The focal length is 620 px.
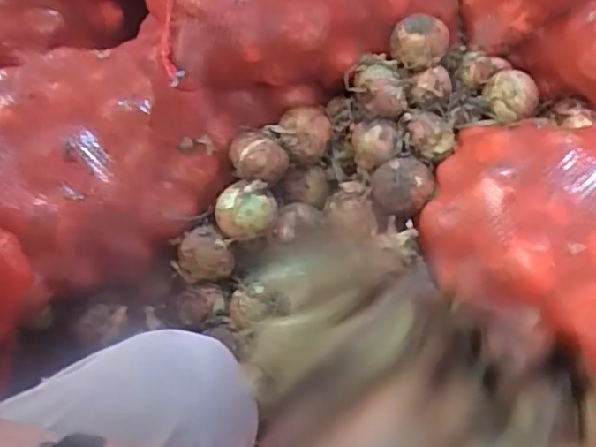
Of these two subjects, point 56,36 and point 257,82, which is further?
point 56,36

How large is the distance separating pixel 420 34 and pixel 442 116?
143mm

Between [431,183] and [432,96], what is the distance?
0.143 meters

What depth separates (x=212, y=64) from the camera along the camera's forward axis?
0.933 meters

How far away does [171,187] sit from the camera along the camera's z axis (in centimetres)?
92.0

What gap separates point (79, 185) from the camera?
2.794ft

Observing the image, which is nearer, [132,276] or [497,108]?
[132,276]

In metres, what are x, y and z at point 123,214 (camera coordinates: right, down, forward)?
(-0.245, -0.013, 0.870)

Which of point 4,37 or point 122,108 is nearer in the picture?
point 122,108

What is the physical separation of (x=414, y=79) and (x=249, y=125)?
26.5cm

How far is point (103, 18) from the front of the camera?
1.309 m

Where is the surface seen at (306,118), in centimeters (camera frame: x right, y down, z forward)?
(1.4, -16.0, 94.5)

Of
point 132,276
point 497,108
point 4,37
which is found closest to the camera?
point 132,276

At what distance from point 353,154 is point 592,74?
510mm

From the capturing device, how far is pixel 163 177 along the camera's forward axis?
91.4 centimetres

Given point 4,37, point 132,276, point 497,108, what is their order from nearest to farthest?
point 132,276, point 497,108, point 4,37

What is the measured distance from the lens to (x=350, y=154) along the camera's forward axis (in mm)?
970

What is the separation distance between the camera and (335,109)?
1.000 meters

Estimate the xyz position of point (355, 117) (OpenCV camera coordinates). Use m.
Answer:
(0.093, -0.172, 0.993)

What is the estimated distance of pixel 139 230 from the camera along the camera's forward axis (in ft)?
2.892

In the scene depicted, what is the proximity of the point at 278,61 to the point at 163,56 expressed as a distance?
0.173m

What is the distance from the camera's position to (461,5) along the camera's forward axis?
116.0 centimetres

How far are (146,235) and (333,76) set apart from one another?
0.382 m
